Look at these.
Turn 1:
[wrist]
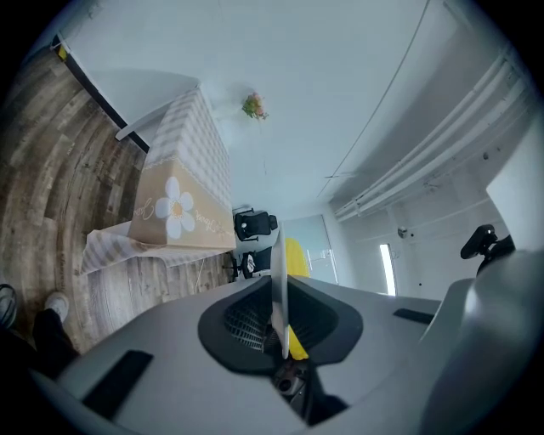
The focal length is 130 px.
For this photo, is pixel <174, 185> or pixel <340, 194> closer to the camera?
pixel <174, 185>

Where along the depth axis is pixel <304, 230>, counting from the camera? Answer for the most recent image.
3.029 meters

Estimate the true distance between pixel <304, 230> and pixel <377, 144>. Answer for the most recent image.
2.265 meters

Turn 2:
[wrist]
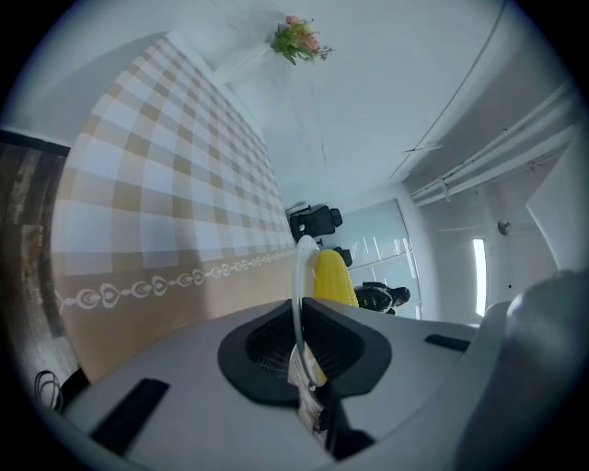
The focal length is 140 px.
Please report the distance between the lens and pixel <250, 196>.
0.337 meters

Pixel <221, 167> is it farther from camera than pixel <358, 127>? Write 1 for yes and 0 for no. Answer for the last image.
0

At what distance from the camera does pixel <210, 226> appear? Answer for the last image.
0.183 meters

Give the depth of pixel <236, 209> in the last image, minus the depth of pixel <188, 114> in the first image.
-0.126 meters

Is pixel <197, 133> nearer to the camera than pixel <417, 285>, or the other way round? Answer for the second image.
pixel <197, 133>

